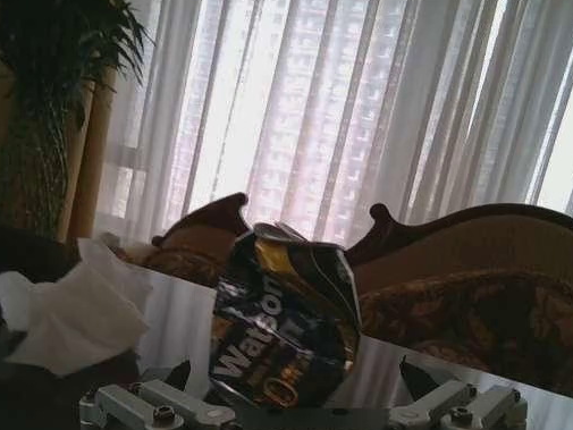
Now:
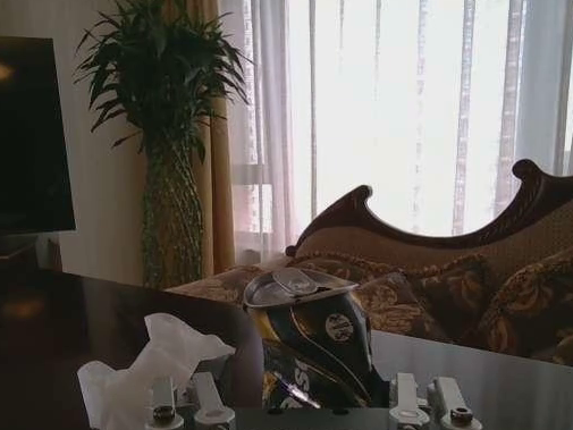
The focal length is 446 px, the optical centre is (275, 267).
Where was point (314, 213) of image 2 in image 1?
[186, 211]
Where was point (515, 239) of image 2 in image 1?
[361, 269]
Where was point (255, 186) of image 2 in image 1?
[129, 170]
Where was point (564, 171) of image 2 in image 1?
[405, 221]
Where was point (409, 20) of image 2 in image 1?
[308, 57]
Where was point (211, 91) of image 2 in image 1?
[104, 59]
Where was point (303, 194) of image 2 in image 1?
[178, 190]
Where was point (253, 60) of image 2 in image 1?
[155, 43]
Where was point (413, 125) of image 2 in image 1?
[293, 151]
